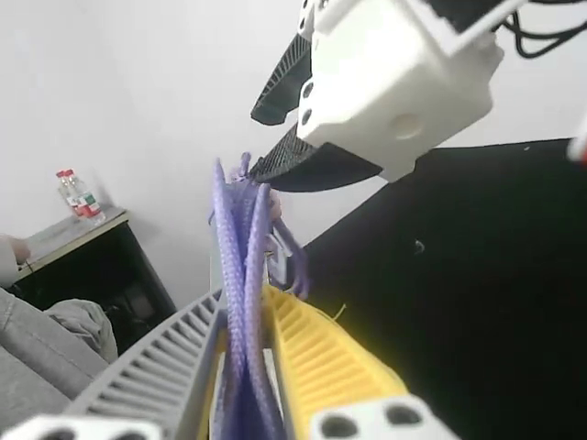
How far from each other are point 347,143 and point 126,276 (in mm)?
1534

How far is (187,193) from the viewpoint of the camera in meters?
1.33

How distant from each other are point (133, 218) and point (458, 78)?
4.863 feet

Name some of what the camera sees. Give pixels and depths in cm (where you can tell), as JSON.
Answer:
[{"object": "white wall", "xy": [138, 82], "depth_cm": 115.3}, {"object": "grey desk", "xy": [74, 234]}]

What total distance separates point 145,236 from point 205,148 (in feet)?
1.65

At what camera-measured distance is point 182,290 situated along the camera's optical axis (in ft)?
5.25

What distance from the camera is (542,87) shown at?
0.61m

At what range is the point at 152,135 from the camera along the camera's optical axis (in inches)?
48.90

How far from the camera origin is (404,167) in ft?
0.45

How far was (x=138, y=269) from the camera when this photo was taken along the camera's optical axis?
61.55 inches

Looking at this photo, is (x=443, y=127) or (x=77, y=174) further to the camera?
(x=77, y=174)

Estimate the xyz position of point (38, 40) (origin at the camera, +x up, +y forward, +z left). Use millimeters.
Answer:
(498, 1193, 698)

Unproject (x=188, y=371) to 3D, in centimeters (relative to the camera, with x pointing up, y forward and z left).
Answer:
(-3.4, 9.1, 2.0)

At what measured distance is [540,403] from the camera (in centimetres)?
29.1

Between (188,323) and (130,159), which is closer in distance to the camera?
(188,323)

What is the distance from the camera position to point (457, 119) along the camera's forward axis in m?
0.12

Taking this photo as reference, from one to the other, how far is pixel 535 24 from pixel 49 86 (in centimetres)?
126.1
